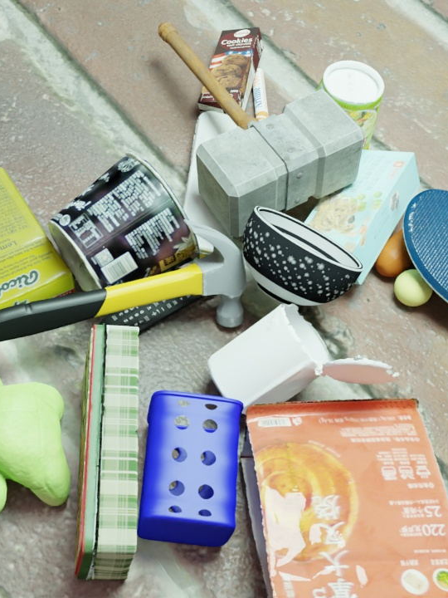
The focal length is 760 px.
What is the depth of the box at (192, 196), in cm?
88.8
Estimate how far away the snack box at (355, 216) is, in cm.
85.0
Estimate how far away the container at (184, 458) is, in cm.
68.1
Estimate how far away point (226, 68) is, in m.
0.961
